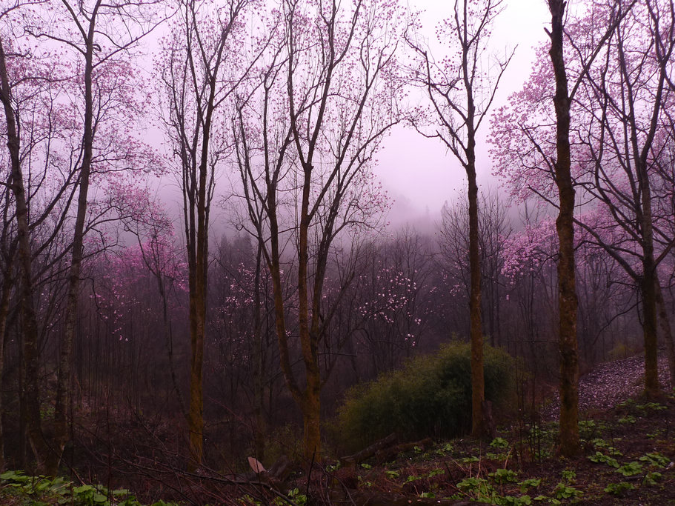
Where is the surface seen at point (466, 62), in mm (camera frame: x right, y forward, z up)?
(2806, 9643, 4156)

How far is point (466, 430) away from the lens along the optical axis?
452 inches

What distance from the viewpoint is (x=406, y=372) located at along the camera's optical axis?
12809mm

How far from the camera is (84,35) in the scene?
7.85 metres

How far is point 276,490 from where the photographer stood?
10.4ft

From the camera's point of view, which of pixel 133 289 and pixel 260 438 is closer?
pixel 260 438

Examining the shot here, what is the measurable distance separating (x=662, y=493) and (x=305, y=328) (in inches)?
209

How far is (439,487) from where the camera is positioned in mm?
4814

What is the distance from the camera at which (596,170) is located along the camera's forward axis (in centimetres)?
996

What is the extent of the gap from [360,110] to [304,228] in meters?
2.75

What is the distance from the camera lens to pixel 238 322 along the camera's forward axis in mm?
17488

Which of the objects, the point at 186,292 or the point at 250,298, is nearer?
the point at 250,298

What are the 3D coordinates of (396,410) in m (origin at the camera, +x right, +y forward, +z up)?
(1.55, 11.71, -4.19)

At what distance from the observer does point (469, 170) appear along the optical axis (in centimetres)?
946

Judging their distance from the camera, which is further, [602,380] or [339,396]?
[339,396]

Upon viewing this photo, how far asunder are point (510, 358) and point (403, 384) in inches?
124

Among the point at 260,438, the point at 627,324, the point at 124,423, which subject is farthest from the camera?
the point at 627,324

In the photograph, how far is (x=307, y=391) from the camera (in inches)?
298

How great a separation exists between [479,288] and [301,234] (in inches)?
158

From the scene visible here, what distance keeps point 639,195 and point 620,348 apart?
527 inches

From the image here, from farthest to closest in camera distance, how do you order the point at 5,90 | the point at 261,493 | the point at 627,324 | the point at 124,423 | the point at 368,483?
the point at 627,324, the point at 124,423, the point at 5,90, the point at 368,483, the point at 261,493

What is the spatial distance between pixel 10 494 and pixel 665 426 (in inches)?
351

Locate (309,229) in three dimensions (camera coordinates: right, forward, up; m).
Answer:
(-0.62, 9.55, 0.52)
